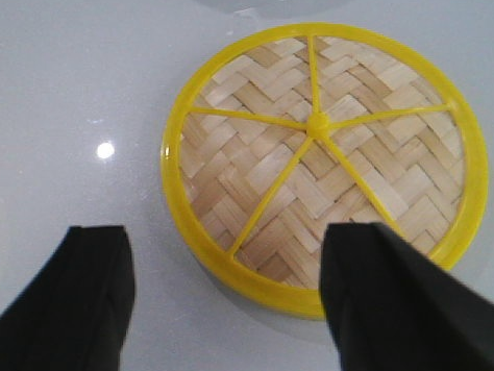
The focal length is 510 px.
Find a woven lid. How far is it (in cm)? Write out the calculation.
Pixel: (315, 125)
Edge pixels: (175, 218), (467, 106)
Apparent size = √((467 - 175)² + (218 - 106)²) = 313 px
Real size ≈ 21.6 cm
Depth = focal length · real size / apparent size = 510 · 21.6 / 313 = 35.2 cm
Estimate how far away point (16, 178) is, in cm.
39.1
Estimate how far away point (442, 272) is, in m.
0.084
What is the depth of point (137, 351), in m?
0.321
